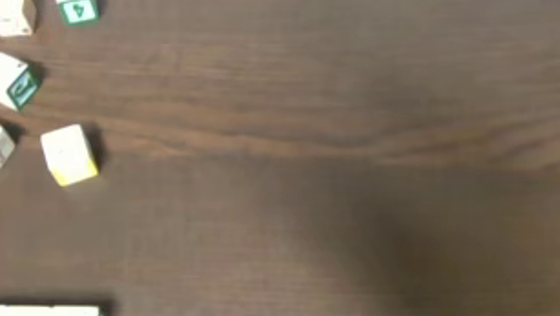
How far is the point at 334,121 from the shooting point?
50.1cm

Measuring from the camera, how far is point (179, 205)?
1.514ft

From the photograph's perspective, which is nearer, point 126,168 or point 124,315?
point 124,315

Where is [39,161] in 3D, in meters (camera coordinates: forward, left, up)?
(0.480, 0.192, -0.003)

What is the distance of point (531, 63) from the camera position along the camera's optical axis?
21.00 inches

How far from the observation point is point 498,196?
0.468 meters

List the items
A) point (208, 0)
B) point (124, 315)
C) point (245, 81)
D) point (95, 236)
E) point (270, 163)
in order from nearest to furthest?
point (124, 315) → point (95, 236) → point (270, 163) → point (245, 81) → point (208, 0)

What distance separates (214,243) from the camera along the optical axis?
0.446m

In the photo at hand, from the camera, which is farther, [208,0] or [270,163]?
[208,0]

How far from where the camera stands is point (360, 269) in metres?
0.437

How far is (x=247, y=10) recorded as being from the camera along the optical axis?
559 millimetres

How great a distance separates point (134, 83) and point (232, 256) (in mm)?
181

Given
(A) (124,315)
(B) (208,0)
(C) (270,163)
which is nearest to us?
(A) (124,315)

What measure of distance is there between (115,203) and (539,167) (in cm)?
34.2

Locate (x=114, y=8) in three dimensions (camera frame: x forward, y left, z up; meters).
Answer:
(0.559, 0.153, 0.137)

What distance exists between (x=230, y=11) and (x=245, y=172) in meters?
0.169

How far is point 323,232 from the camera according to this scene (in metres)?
0.451

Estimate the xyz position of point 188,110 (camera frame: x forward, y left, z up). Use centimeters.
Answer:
(50.5, 7.6, 3.9)

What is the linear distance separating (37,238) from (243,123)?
18.4 centimetres

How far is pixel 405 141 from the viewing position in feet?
1.612

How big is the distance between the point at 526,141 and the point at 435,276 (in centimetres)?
14.8

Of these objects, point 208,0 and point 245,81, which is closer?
point 245,81

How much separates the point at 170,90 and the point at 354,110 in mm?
158
